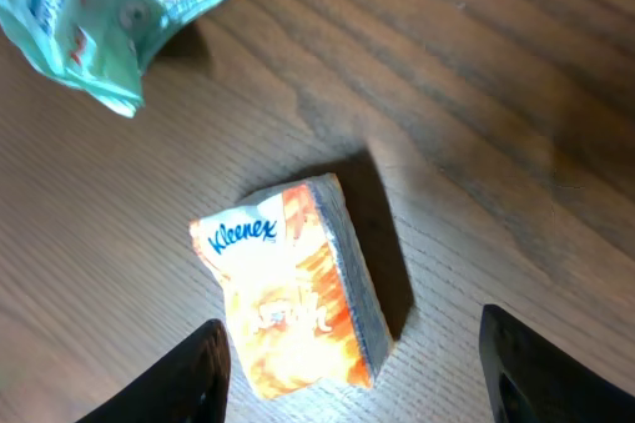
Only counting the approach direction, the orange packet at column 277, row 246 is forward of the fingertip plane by 4 centimetres.
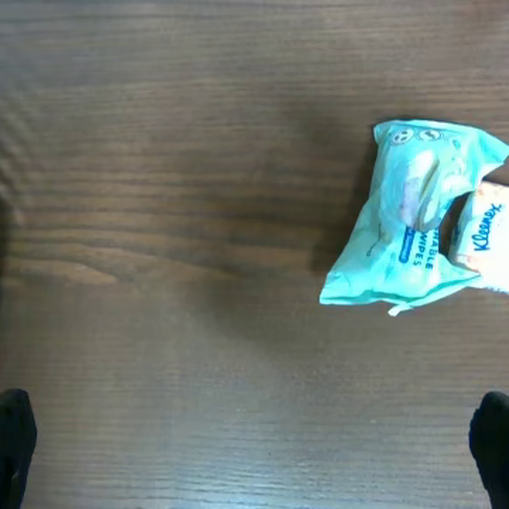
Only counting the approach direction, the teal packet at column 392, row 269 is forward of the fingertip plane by 13 centimetres.
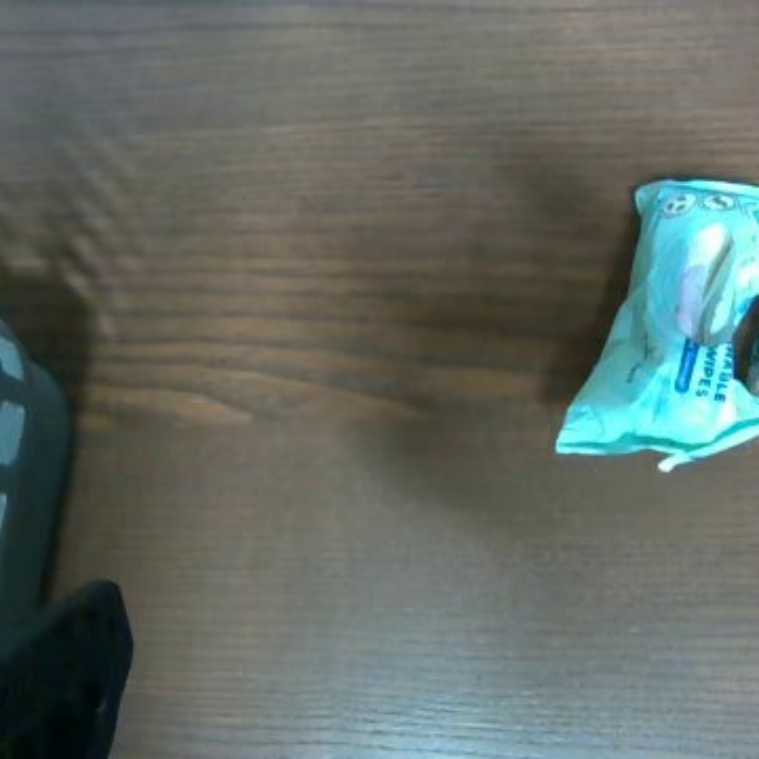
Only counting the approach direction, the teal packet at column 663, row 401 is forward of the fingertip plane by 13 centimetres.
